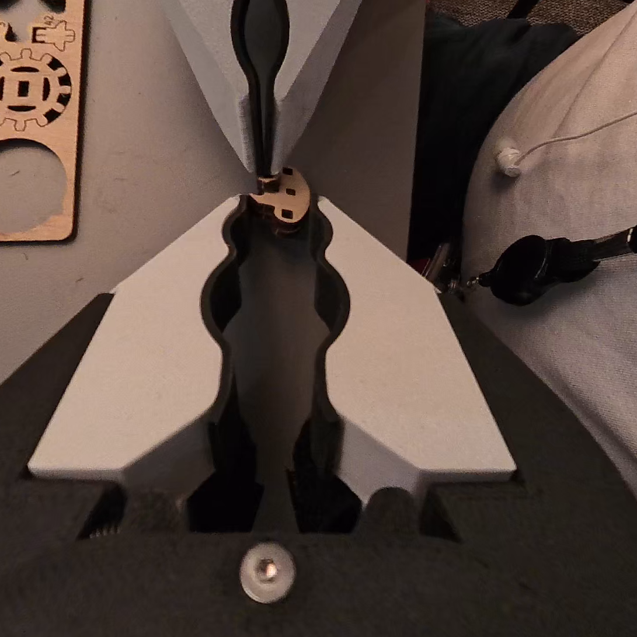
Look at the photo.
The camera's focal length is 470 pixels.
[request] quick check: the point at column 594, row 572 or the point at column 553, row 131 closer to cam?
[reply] point at column 594, row 572
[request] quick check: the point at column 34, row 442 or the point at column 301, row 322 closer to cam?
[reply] point at column 34, row 442
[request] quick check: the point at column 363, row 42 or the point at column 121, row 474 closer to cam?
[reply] point at column 121, row 474
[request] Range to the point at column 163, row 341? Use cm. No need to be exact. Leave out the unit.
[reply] 8
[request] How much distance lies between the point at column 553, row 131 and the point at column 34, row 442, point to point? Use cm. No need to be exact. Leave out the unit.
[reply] 24
